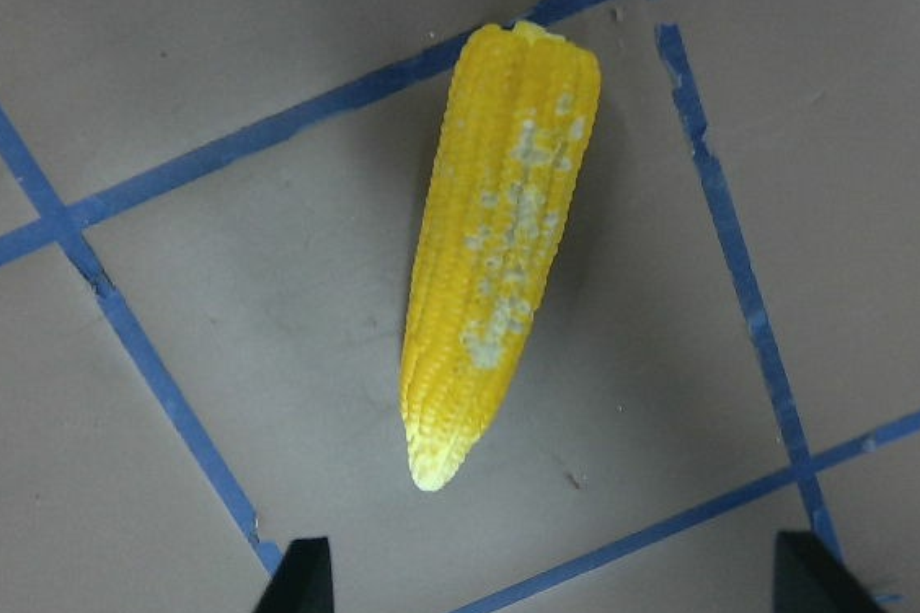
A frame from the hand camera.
### In the real world, how wide is the corn? (in centimetres) Use a full sentence.
A grasp on the corn requires a jaw opening of about 5.0 cm.

### Camera-to-corn range? (in centimetres) Use a full sentence.
The camera depth at the corn is 26.1 cm.

### Please tell me how long the corn is. (in centimetres) Use a full sentence.
A ruler laid along the corn would read about 17.9 cm.

